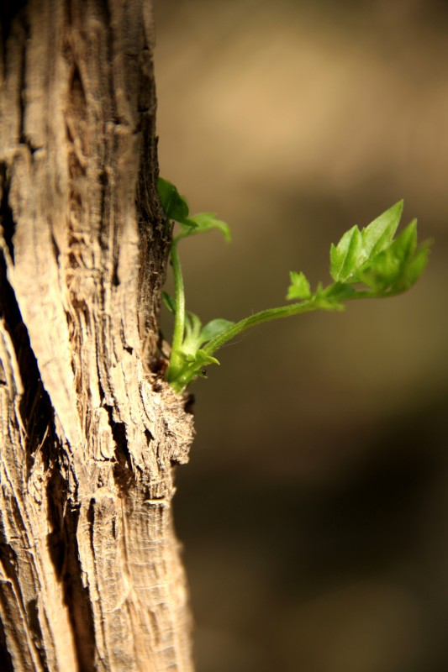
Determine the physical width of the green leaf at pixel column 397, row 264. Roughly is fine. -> ~0.01 metres
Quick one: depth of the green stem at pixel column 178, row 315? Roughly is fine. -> ~0.20 metres
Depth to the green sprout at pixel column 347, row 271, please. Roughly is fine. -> ~0.19 metres
